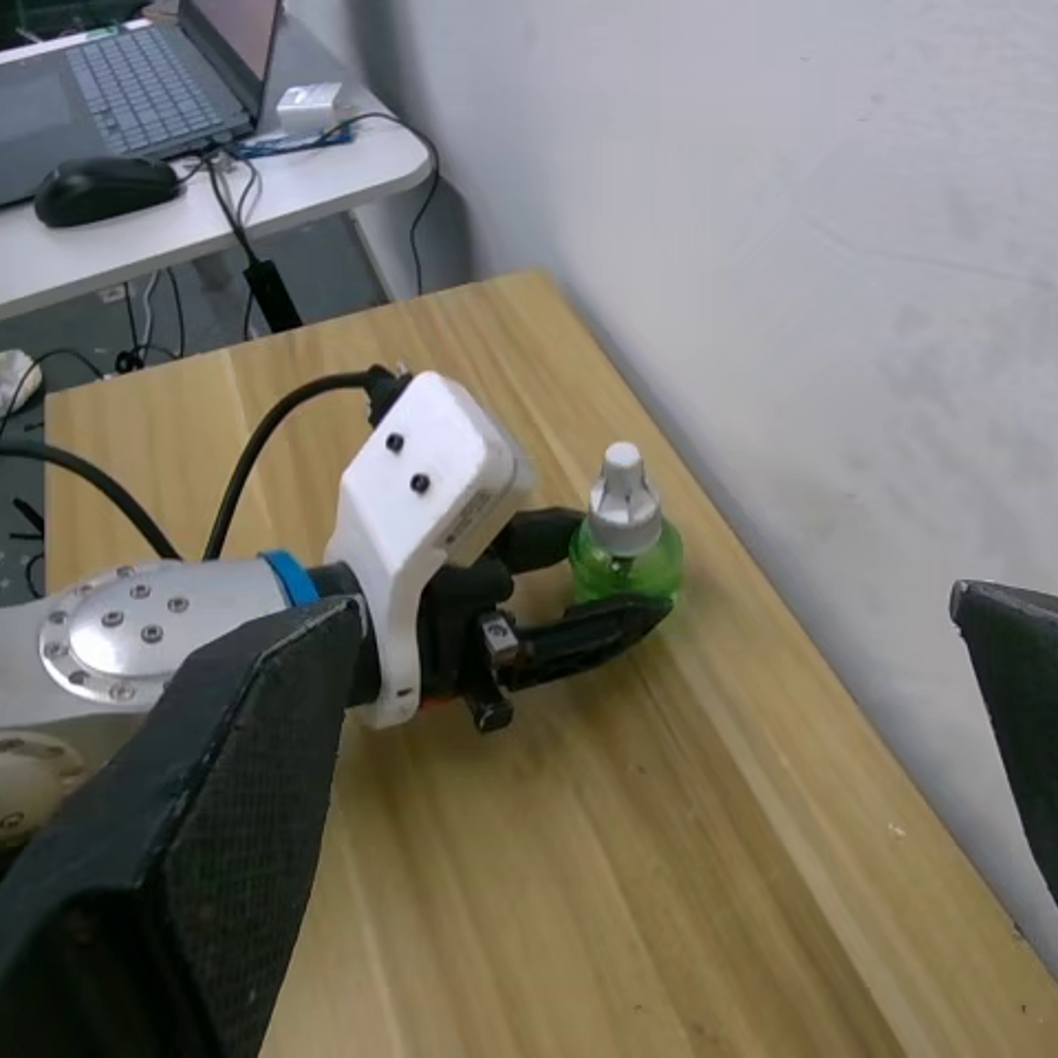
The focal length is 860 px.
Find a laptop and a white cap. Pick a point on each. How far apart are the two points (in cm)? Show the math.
Laptop: at (155, 93), depth ≈ 85.7 cm
White cap: at (624, 508), depth ≈ 30.4 cm
Offset in the image plane ≈ 63.0 cm
Depth offset = 85.7 - 30.4 = 55.3 cm
Straight-line distance = √(offset in the image plane² + depth offset²) = √(63.0² + 55.3²) = 83.8 cm
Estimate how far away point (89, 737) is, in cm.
22.4
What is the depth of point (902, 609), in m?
0.318
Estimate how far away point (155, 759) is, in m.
0.066
